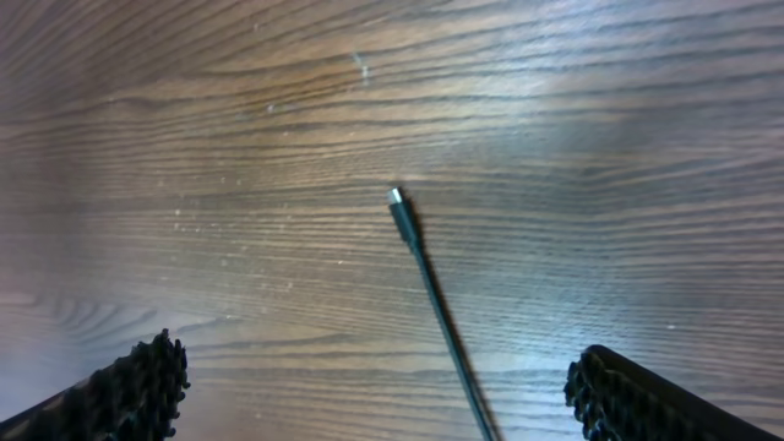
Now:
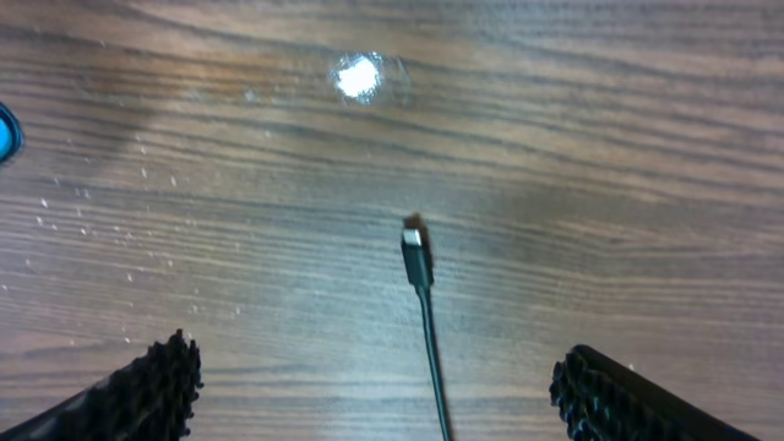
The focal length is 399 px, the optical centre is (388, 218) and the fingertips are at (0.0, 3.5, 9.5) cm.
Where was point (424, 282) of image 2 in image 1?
[412, 238]
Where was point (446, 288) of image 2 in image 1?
[439, 246]
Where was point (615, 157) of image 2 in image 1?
[555, 85]
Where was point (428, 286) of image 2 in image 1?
[419, 244]
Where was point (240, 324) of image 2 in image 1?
[293, 296]
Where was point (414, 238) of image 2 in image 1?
[394, 197]
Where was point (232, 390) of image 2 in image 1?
[297, 361]
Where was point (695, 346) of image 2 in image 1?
[750, 291]
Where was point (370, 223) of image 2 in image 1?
[365, 192]
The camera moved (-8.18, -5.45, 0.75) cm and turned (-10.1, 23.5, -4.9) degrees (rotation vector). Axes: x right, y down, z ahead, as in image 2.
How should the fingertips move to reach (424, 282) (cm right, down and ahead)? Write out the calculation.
In image 1: (412, 238)
Lens distortion: small
Corrected for the turn = (412, 238) rotated by (10.1, -23.5, 4.9) degrees = (243, 160)
Parallax in x = 243 − 424 = -181 px
Pixels from centre = 243 − 388 = -145 px
Depth = (focal length × move right − pixels from centre × move ahead) ÷ parallax = (399 × (-8.18) − (-145) × 0.75) ÷ (-181) = (-3263.82 − (-108.75)) ÷ (-181) = -3155.07 ÷ (-181) = 17.4 cm
Right of the camera = (x − centre x) × depth ÷ focal length = (424 − 388) × 17.4 ÷ 399 = 1.6 cm
Down from the camera = (y − centre y) × depth ÷ focal length = (282 − 218) × 17.4 ÷ 399 = 2.8 cm
Offset = (right, down, depth) − fingertips = (1.6, 2.8, 17.4) − (0.0, 3.5, 9.5) = (1.6, -0.7, 7.9) cm
Between the fingers? no
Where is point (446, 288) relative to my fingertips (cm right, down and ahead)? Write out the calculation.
In image 1: (439, 246)
Lens distortion: small
Corrected for the turn = (439, 246) rotated by (10.1, -23.5, 4.9) degrees = (272, 171)
Parallax in x = 272 − 446 = -174 px
Pixels from centre = 272 − 388 = -116 px
Depth = (focal length × move right − pixels from centre × move ahead) ÷ parallax = (399 × (-8.18) − (-116) × 0.75) ÷ (-174) = (-3263.82 − (-87)) ÷ (-174) = -3176.82 ÷ (-174) = 18.3 cm
Right of the camera = (x − centre x) × depth ÷ focal length = (446 − 388) × 18.3 ÷ 399 = 2.7 cm
Down from the camera = (y − centre y) × depth ÷ focal length = (288 − 218) × 18.3 ÷ 399 = 3.2 cm
Offset = (right, down, depth) − fingertips = (2.7, 3.2, 18.3) − (0.0, 3.5, 9.5) = (2.7, -0.3, 8.8) cm
Between the fingers? no
